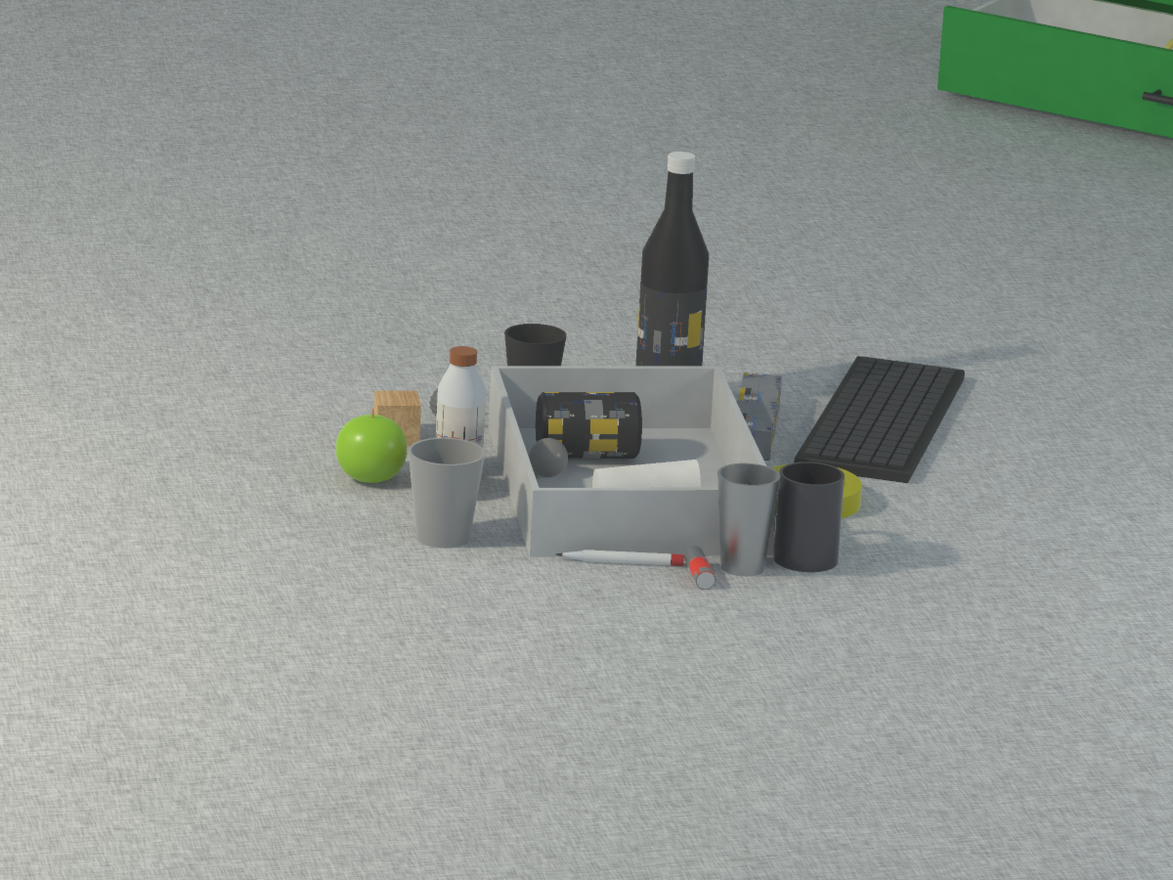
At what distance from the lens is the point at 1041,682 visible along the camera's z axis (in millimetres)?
4578

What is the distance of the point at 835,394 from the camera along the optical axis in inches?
208.40

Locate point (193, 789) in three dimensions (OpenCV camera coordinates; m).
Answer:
(-0.364, 0.323, 4.247)

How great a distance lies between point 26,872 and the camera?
160.21 inches

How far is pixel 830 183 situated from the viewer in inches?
240.21

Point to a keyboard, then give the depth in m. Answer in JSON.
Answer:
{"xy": [882, 418], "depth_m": 5.220}

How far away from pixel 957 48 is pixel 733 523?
184.1 centimetres

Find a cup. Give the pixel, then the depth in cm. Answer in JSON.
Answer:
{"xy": [746, 516], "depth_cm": 476.9}

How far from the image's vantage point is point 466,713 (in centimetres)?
443.9

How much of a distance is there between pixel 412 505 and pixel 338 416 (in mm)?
278

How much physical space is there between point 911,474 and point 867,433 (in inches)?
4.17

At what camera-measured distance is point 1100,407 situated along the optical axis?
17.518ft

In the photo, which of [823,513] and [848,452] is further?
[848,452]

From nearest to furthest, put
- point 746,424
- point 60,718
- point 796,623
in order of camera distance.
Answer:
point 60,718 → point 796,623 → point 746,424

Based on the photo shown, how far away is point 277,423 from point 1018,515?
0.84 m

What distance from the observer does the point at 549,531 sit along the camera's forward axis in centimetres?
481.3

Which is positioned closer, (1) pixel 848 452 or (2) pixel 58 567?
(2) pixel 58 567

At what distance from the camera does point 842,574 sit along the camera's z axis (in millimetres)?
4819

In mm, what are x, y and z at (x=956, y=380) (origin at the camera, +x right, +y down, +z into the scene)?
(432, -69, 5358)
